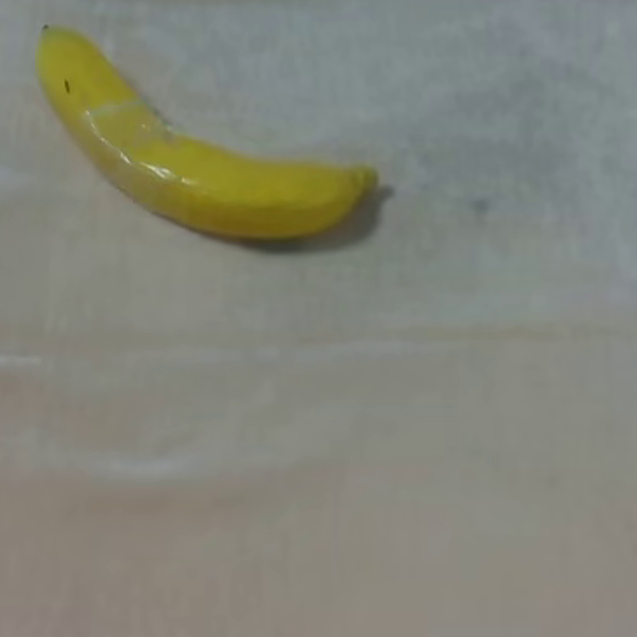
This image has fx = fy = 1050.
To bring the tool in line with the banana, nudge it left.
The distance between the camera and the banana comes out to 45 centimeters.
